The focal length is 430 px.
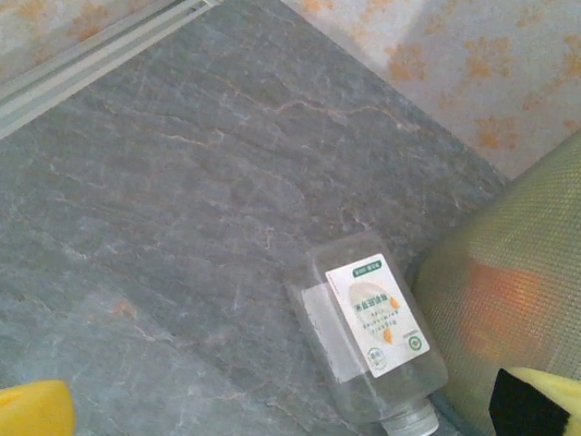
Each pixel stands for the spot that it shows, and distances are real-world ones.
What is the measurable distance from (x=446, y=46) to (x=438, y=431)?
1.344 ft

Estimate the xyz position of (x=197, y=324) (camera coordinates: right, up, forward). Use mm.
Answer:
(-73, -84, 334)

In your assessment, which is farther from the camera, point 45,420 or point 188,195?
point 188,195

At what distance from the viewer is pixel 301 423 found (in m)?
0.327

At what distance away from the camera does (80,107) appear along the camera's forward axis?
386 mm

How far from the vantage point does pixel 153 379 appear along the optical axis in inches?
11.94

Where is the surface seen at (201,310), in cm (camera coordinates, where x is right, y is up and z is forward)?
(-7.2, -7.4, 34.0)

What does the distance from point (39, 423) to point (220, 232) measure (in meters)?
0.300

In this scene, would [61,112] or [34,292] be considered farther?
[61,112]

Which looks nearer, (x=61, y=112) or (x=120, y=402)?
(x=120, y=402)

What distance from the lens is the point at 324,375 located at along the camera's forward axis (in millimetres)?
342

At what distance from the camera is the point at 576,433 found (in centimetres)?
6.7

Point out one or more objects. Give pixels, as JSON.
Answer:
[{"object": "clear white-labelled bottle", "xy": [373, 330]}]

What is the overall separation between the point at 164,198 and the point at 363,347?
0.683 feet

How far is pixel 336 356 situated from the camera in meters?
0.323

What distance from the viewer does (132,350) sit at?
0.307 m

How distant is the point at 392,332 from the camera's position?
337mm

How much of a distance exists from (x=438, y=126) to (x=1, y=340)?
0.522 m
